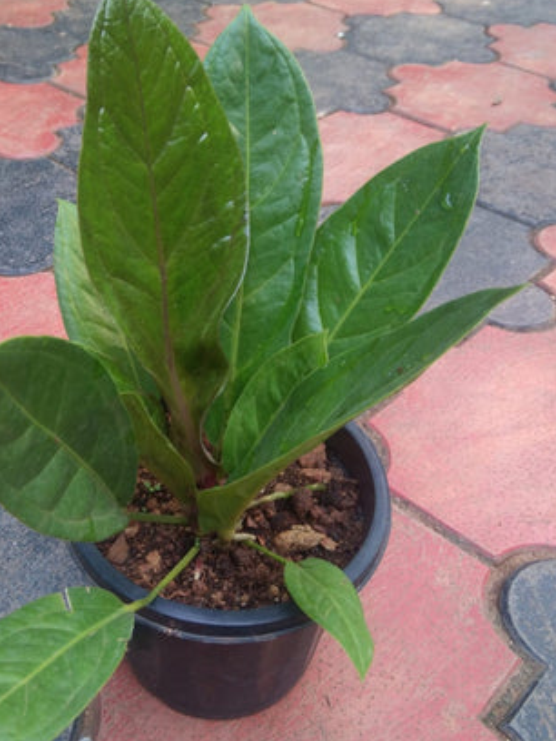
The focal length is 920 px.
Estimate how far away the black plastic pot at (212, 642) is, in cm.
74.2
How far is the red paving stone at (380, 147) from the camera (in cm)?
173.3
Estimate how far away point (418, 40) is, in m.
2.22
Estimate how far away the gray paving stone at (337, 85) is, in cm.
197.2
